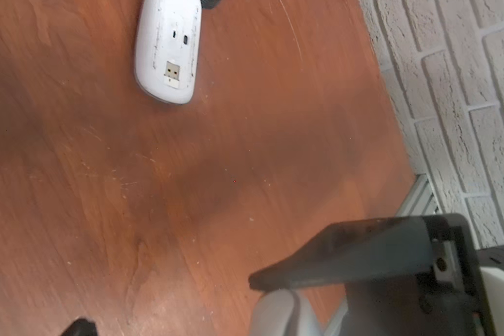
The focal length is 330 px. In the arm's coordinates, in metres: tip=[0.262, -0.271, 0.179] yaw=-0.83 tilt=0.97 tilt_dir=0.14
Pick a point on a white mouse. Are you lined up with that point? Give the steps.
White mouse: pixel (169, 22)
Going straight down, the gripper lands at: (62, 277)
Offset right in the image ≈ 0.054 m
Offset up in the image ≈ 0.191 m
Image right, in the arm's axes = (cos(yaw), sin(yaw)) = (cos(-0.83), sin(-0.83)) = (0.675, -0.738)
Image up, in the arm's axes = (-sin(yaw), cos(yaw)) = (0.738, 0.675)
Move = offset right * image right + offset up * image up = 0.054 * (0.675, -0.738) + 0.191 * (0.738, 0.675) = (0.177, 0.089) m
Goal = tip + move = (0.262, -0.271) + (0.177, 0.089) = (0.439, -0.182) m
Length of the move = sqrt(0.177^2 + 0.089^2) = 0.198 m
Lined up (within 0.02 m)? 0.198 >= 0.02, so no
